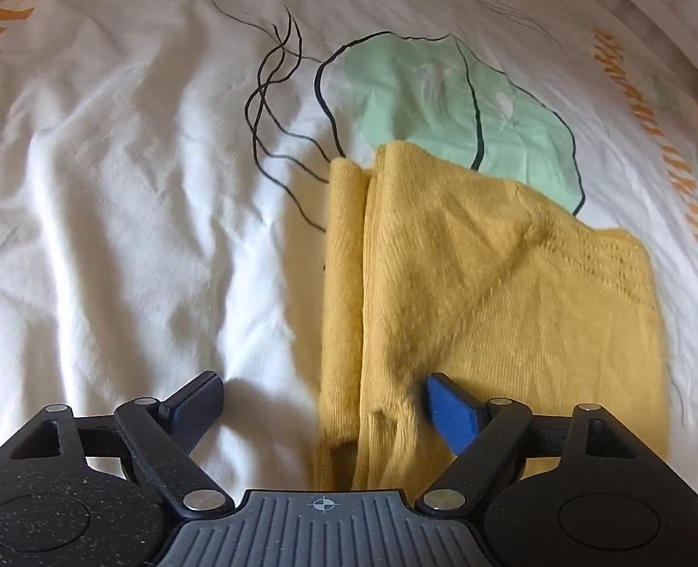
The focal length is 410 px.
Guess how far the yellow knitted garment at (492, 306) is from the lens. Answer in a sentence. The range from the camera to the yellow knitted garment at (492, 306) is 17.2 centimeters.
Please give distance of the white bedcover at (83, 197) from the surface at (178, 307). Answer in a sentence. In the real scene, the white bedcover at (83, 197) and the surface at (178, 307) are separated by 7.1 centimeters, point to point.
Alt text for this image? A gripper reaches over a folded mustard-yellow knit item on a white printed sheet.
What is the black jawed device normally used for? Grasping and holding objects
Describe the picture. A black two-fingered gripper is positioned at a folded yellow knit fabric item lying on wrinkled white cloth printed with a pale green shape, black lines and orange stripes.
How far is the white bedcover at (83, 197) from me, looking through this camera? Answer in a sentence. The z-distance from the camera to the white bedcover at (83, 197) is 15.1 centimeters.
